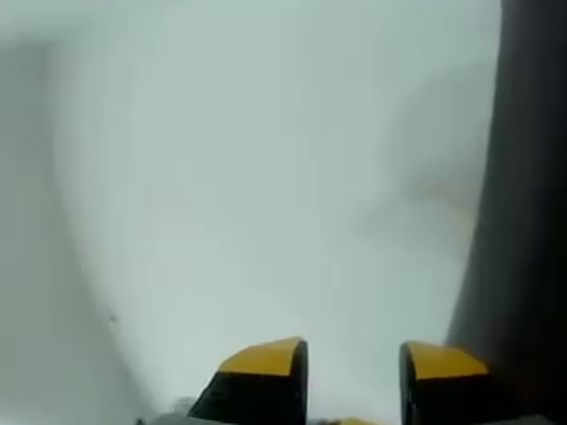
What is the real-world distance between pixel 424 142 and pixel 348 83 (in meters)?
0.185

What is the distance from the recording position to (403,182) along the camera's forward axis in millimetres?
631

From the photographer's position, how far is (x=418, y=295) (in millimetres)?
719

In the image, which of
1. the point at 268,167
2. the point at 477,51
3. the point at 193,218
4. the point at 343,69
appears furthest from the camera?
the point at 193,218

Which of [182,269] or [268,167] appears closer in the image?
[268,167]

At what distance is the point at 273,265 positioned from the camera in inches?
33.18

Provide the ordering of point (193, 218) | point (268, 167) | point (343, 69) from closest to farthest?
point (343, 69), point (268, 167), point (193, 218)

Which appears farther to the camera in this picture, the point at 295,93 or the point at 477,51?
the point at 295,93

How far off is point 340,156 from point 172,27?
51.0cm

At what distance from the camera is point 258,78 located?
0.668 m

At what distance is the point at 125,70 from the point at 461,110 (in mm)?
847

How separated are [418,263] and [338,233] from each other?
189mm

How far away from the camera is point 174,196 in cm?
89.5

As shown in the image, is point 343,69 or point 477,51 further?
point 343,69

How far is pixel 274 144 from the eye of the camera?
0.710 metres

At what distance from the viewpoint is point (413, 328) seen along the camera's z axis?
76.3cm

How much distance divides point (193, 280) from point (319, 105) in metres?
0.652

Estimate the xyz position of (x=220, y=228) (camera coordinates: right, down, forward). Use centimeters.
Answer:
(-16.4, 4.2, 86.5)

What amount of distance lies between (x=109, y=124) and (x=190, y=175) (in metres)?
0.354

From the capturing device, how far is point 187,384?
1.332 meters

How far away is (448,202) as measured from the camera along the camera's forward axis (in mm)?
604

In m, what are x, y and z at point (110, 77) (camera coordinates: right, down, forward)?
(-0.525, -0.375, 0.839)

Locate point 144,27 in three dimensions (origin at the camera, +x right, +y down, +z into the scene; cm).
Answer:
(-38.4, -45.8, 72.5)
